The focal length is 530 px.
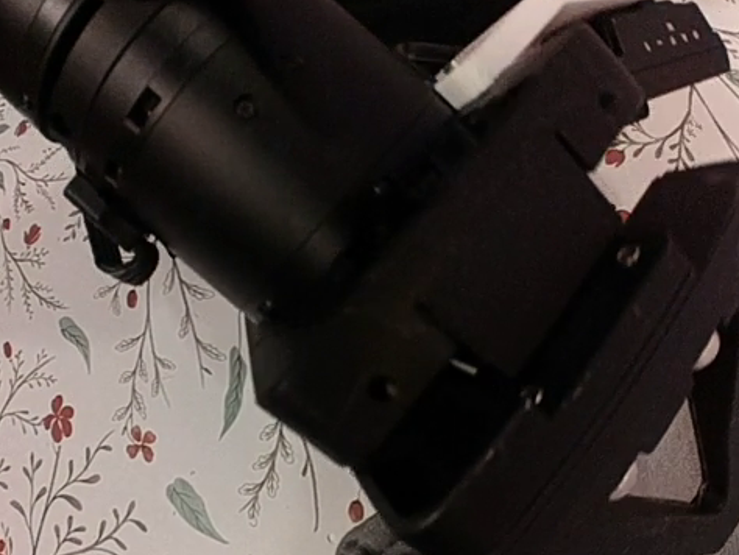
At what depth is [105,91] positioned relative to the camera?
0.071m

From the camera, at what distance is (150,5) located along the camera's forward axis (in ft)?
0.223

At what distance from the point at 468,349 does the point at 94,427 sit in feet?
0.642

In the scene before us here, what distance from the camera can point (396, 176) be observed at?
0.077m

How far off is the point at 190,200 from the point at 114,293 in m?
0.166

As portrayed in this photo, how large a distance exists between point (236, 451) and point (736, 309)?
17.1 cm

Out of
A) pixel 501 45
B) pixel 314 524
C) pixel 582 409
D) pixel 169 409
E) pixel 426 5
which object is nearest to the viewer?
pixel 582 409

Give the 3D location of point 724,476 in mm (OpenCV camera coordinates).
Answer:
(71, 39, 85)

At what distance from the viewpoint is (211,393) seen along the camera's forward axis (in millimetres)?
197

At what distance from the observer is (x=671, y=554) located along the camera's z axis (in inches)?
3.19

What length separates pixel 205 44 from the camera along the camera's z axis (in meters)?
0.070

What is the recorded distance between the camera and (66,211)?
9.36 inches

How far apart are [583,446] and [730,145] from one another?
0.717ft

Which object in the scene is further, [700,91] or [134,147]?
[700,91]

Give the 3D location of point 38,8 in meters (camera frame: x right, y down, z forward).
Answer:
(-0.053, -0.044, 0.066)

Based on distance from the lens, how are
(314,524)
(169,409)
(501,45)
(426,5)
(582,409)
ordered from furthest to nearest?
1. (426,5)
2. (169,409)
3. (314,524)
4. (501,45)
5. (582,409)

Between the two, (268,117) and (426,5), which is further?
(426,5)

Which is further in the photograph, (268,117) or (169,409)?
(169,409)

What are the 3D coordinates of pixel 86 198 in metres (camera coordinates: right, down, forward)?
(-0.053, -0.015, 0.090)

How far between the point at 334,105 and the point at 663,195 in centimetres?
5.4

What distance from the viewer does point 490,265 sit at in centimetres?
6.1

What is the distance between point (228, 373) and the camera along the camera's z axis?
0.198 meters

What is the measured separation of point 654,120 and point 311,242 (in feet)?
0.665
